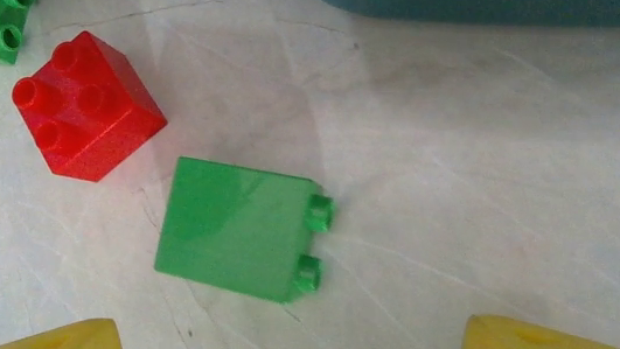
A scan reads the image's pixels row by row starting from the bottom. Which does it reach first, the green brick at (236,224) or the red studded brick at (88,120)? the green brick
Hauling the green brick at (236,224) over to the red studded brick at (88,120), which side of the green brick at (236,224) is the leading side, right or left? left
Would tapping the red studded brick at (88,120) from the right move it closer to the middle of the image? no
